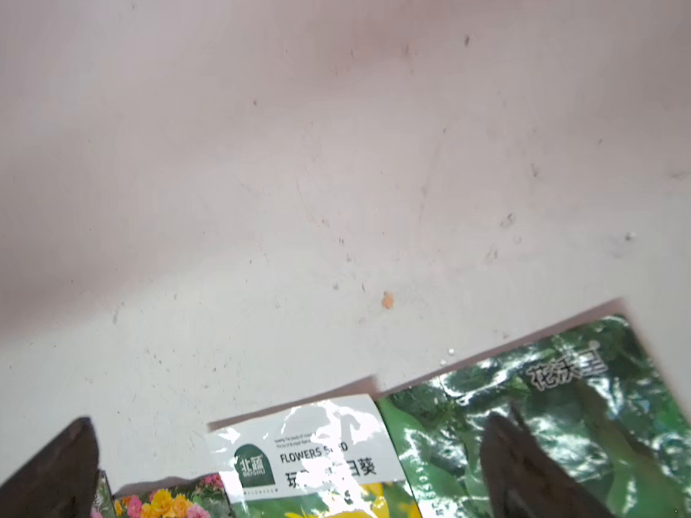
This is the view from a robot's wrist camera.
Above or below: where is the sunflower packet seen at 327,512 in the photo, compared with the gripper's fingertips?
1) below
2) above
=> 1
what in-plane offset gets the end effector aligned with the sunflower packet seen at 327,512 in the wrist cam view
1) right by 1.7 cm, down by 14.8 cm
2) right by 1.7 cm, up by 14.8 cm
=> 1
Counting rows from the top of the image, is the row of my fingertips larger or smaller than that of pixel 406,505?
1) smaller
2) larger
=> 1
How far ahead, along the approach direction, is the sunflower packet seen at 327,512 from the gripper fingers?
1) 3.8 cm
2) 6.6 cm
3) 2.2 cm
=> 2
